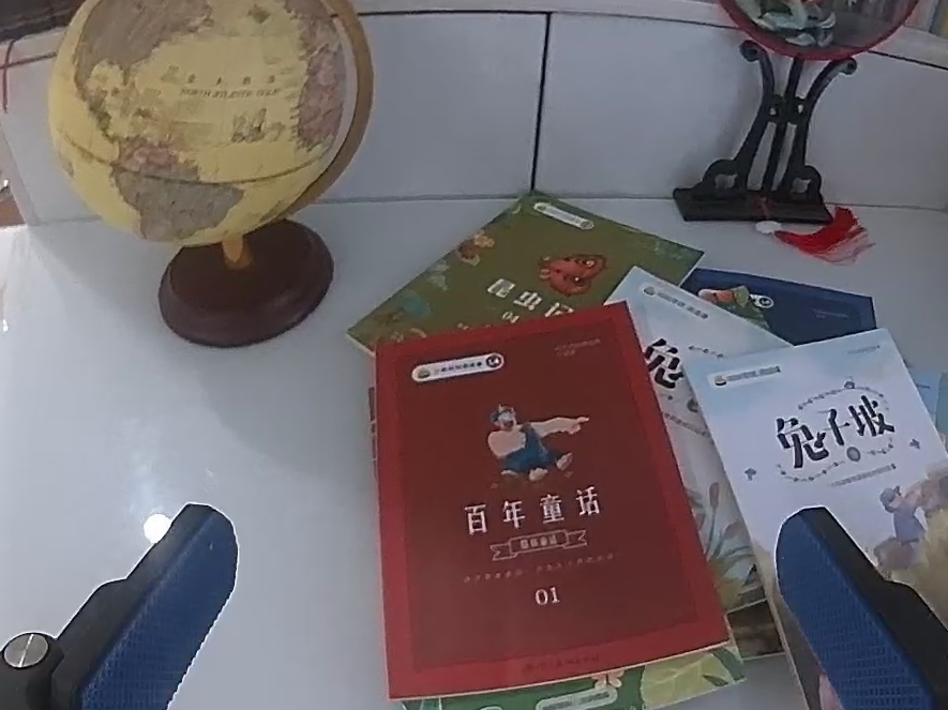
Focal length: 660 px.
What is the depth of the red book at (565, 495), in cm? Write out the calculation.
Physical span ≈ 16.1 cm
Edge pixels: (379, 525), (680, 478)
Span in the image = √((680 − 379)² + (525 − 478)²) = 305 px
Depth = focal length × physical span ÷ span in the image = 660 × 16.1 ÷ 305 = 34.8 cm
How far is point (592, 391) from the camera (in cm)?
37.8
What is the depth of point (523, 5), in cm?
44.3
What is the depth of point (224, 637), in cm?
29.4
